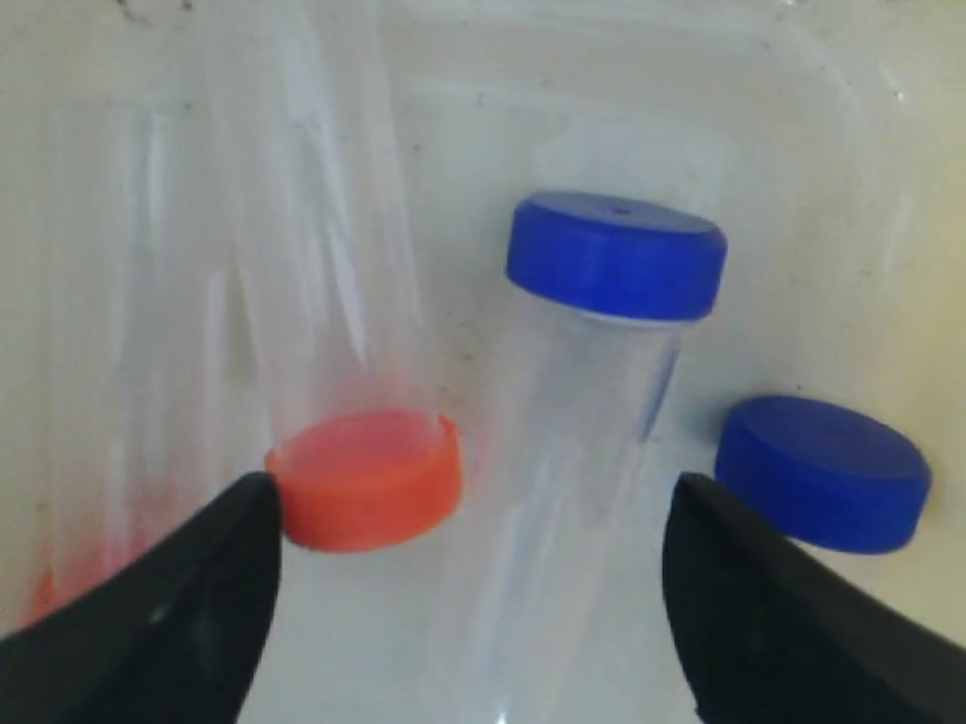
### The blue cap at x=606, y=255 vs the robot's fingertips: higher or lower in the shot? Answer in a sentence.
The blue cap at x=606, y=255 is higher in the shot.

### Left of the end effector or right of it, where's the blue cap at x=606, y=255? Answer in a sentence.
The side of the gripper that the blue cap at x=606, y=255 is on is the right.

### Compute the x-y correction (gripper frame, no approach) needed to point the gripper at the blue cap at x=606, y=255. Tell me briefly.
Move the gripper 0.8 in right and 1.7 in up.

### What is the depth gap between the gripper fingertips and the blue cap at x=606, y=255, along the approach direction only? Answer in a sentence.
Along where the gripper points, the separation between its tips and the blue cap at x=606, y=255 is 0.5 in.

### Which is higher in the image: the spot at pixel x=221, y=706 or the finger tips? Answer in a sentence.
The finger tips are higher in the image.

